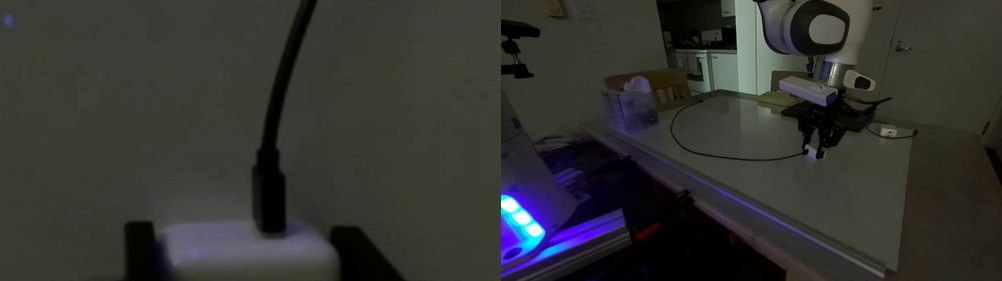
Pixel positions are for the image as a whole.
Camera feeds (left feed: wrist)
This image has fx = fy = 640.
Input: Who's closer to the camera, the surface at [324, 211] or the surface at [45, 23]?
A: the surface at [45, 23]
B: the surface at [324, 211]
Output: A: the surface at [45, 23]
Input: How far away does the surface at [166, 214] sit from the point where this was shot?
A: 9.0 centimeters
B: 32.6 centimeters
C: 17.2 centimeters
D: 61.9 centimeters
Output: C: 17.2 centimeters
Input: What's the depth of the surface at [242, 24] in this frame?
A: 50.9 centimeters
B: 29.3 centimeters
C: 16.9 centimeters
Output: C: 16.9 centimeters
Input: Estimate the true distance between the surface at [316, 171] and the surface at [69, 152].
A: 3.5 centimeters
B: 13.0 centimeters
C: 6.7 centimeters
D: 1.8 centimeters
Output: C: 6.7 centimeters
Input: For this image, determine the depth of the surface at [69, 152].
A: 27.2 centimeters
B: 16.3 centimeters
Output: B: 16.3 centimeters
